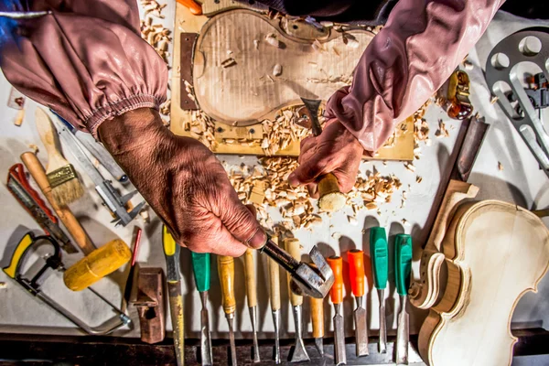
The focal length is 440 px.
The image puts the paintbrush at a depth of 802 mm.
In the real scene, the orange handled chisel seen at (360, 299) and the violin shaped wooden cutout seen at (268, 64) are separated by 471 mm, point to point.
The camera is separated from the violin shaped wooden cutout seen at (268, 64) by 818 mm.
Measured from the camera, the orange handled chisel seen at (360, 299) is 823 mm away.
The vector from the surface at (485, 48) to the paintbrush seen at (58, 164) has a length of 867 mm.
The estimated distance from the surface at (269, 196) to the surface at (2, 255) is 507 mm.
